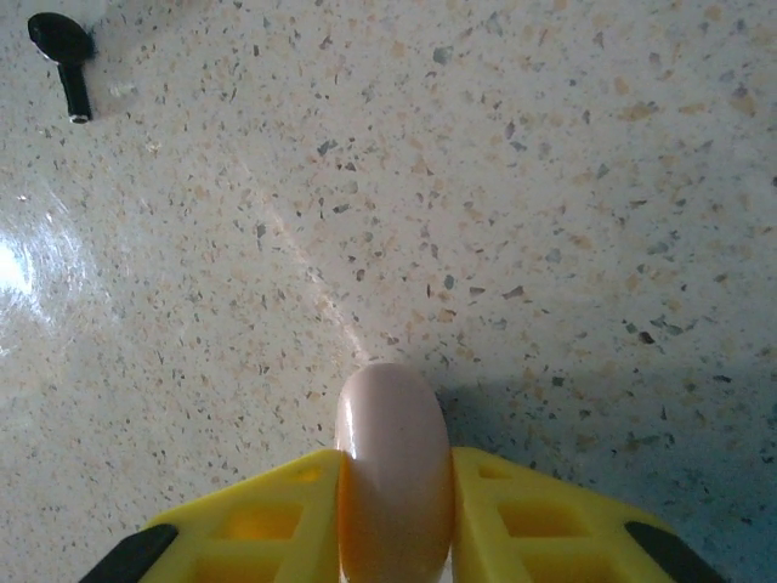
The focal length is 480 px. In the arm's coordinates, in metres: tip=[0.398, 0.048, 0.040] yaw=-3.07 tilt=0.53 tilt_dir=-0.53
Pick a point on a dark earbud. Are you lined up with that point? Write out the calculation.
Dark earbud: pixel (57, 35)
Where the gripper would land: (397, 473)
Offset right in the image: about -0.131 m
Offset up in the image: about 0.109 m
Image right, in the arm's axes = (cos(yaw), sin(yaw)) = (cos(-3.07), sin(-3.07)) = (-0.997, -0.072)
Image up, in the arm's axes = (-sin(yaw), cos(yaw)) = (0.072, -0.997)
Move = offset right * image right + offset up * image up = -0.131 * (-0.997, -0.072) + 0.109 * (0.072, -0.997) = (0.138, -0.099) m
Target = tip + move = (0.398, 0.048) + (0.138, -0.099) = (0.536, -0.051) m
Length of the move = sqrt(0.138^2 + (-0.099)^2) = 0.170 m
Lined up (within 0.02 m)? 0.170 >= 0.02, so no
